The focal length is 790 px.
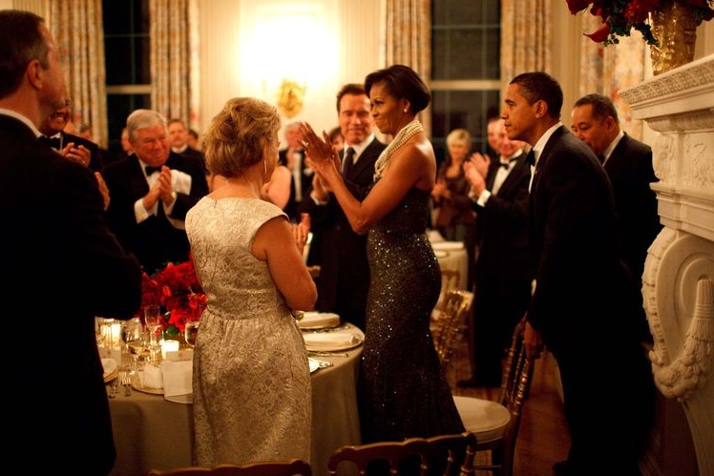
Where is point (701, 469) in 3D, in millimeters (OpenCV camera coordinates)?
(1072, 723, 2456)

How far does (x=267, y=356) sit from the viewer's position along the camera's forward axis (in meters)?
2.32

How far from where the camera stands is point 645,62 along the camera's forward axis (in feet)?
17.7

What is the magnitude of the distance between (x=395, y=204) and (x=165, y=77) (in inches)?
277

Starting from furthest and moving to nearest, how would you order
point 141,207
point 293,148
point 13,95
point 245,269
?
point 293,148 → point 141,207 → point 245,269 → point 13,95

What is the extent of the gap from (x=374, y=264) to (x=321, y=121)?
6145 mm

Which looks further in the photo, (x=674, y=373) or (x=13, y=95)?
(x=674, y=373)

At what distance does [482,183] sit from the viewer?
499cm

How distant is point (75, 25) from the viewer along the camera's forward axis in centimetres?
945

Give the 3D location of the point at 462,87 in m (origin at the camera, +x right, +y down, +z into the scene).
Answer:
(1.25, -1.78, 9.28)

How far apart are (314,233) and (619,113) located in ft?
8.25

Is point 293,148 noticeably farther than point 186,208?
Yes

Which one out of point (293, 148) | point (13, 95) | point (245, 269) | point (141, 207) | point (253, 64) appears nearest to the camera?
point (13, 95)

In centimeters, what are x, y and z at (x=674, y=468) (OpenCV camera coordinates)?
(131, 95, 325)

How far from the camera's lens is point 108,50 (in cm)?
1003

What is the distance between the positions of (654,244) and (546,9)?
21.3 feet

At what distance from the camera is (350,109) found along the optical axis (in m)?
4.01

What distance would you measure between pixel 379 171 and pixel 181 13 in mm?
6878

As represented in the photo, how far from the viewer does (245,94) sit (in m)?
9.22

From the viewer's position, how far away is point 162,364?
2.41m

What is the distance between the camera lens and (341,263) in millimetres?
4113

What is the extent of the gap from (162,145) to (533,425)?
260 centimetres

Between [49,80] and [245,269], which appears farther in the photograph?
[245,269]
